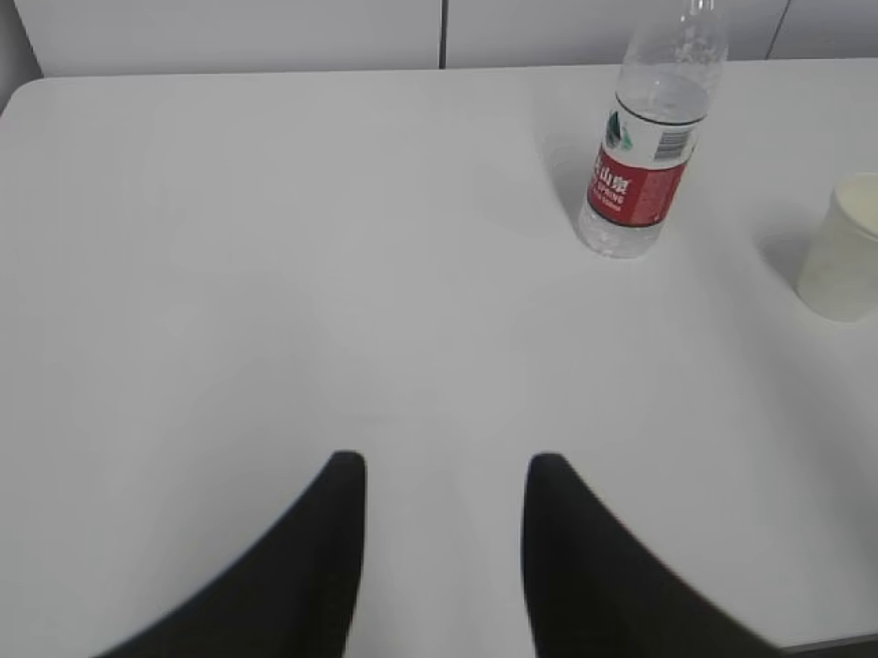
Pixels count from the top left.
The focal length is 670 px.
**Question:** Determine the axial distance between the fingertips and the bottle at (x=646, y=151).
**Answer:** ~348mm.

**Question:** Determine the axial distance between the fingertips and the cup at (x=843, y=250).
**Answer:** ~330mm.

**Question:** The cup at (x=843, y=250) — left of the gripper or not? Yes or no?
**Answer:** No.

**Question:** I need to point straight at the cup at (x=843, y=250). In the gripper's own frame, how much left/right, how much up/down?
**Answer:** Right 260mm, then down 53mm.

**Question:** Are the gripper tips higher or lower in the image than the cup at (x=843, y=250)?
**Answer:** Lower.

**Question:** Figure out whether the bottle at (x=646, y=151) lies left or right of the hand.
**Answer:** Right.

